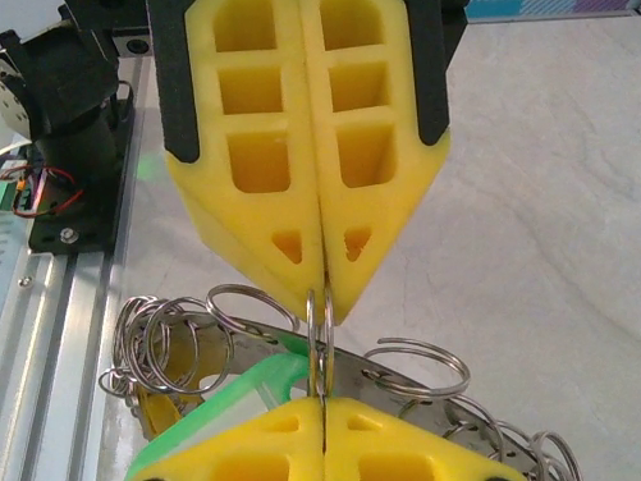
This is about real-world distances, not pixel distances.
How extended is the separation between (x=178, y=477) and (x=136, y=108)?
53.8 cm

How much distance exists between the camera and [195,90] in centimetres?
8.5

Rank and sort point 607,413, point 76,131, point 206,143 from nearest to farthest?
point 206,143, point 607,413, point 76,131

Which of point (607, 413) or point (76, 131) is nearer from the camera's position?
point (607, 413)

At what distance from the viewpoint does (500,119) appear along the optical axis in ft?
1.765

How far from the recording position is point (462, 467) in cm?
6.6

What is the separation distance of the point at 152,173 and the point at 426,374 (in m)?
0.308

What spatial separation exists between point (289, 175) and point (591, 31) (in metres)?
0.724

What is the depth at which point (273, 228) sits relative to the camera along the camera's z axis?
86 mm

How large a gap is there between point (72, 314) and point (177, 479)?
0.363 m

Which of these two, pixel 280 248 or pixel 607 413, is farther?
pixel 607 413

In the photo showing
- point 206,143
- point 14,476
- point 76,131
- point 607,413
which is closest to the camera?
point 206,143

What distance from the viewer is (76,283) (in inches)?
15.74

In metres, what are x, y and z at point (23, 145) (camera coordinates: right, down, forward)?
(-0.299, -0.096, 0.500)

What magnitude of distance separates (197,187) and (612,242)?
0.448 meters

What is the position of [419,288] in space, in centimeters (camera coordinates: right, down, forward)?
(7.9, 3.8, 40.4)

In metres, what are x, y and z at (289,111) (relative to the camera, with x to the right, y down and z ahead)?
(-0.005, -0.022, 0.086)

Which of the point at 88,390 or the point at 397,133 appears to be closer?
the point at 397,133

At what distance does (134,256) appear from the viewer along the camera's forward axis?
41.8 cm

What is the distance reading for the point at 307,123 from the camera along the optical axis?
0.287 ft

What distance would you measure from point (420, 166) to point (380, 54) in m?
0.021

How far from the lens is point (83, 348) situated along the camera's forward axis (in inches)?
14.41

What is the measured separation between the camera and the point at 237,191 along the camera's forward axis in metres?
0.086
